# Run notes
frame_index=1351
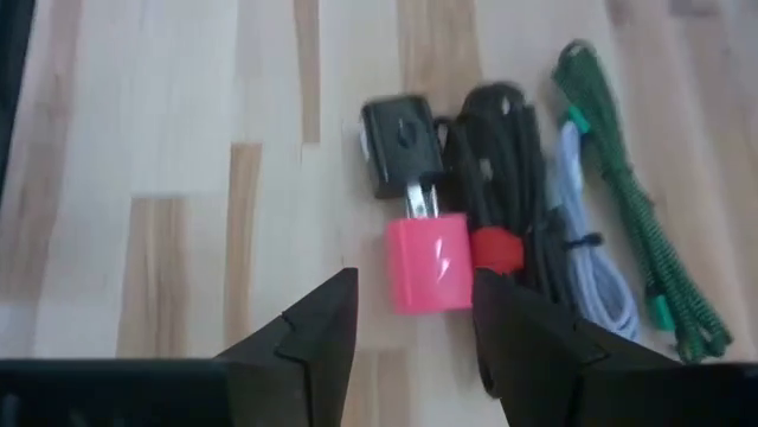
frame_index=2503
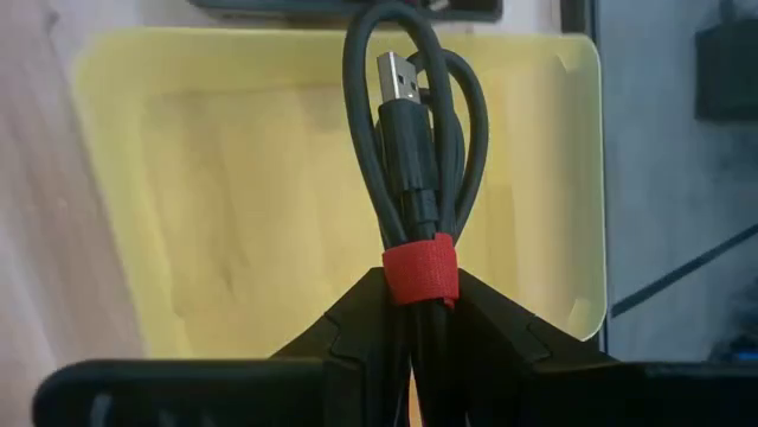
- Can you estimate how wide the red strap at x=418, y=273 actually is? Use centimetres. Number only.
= 1.7
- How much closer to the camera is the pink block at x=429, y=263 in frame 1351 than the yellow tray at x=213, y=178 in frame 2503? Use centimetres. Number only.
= 3.8
